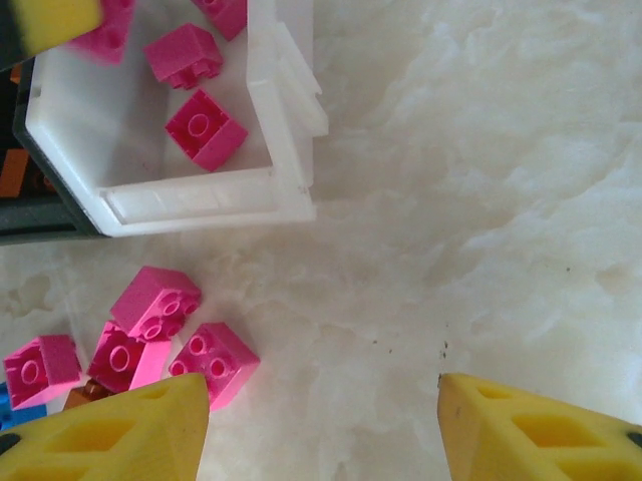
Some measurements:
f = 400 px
- Estimate the real-world distance between the point at column 44, row 122 and the point at column 169, row 174.
- 75 millimeters.
- What distance separates the point at column 235, row 185 from the camera?
- 178 millimeters.
- need distance the point at column 608, row 77 to the point at column 494, row 354
- 134 millimeters.
- Under 400 millimeters from the camera, the point at column 494, row 354?
- Yes.
